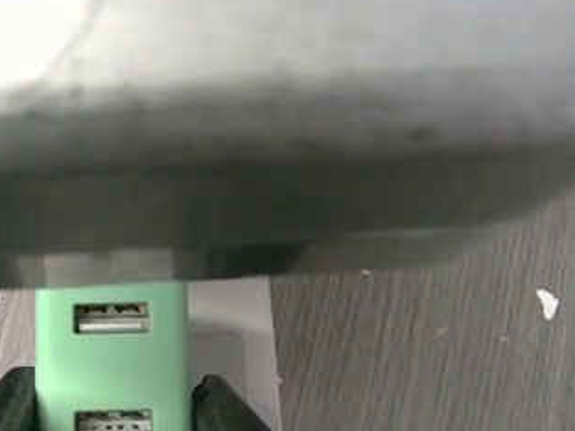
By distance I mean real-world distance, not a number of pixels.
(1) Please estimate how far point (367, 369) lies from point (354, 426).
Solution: Approx. 20 millimeters
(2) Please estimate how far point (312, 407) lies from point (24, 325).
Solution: Approx. 107 millimeters
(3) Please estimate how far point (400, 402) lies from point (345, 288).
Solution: Approx. 44 millimeters
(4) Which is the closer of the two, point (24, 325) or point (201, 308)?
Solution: Point (201, 308)
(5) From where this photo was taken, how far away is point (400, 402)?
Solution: Approx. 284 millimeters
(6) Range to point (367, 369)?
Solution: Approx. 285 millimeters
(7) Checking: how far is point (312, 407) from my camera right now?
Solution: Approx. 280 millimeters
